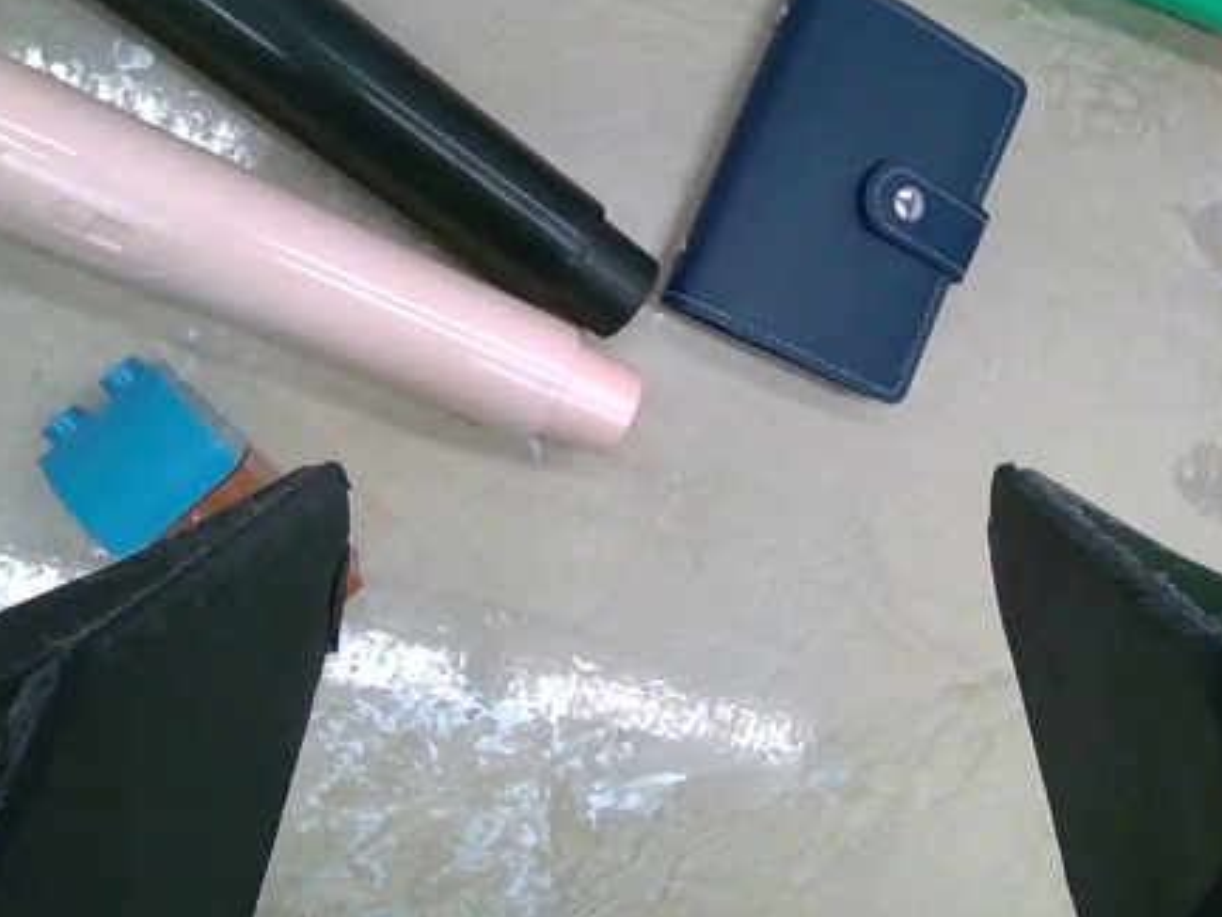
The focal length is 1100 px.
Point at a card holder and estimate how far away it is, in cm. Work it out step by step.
Position in the image: (842, 218)
Edges: (782, 357), (928, 18)
Apparent size = √((928 − 782)² + (357 − 18)²) = 369 px
True size ≈ 10.4 cm
Depth = focal length × true size / apparent size = 1100 × 10.4 / 369 = 31.0 cm
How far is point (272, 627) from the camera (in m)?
0.119
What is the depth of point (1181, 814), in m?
0.087
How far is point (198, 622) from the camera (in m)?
0.102
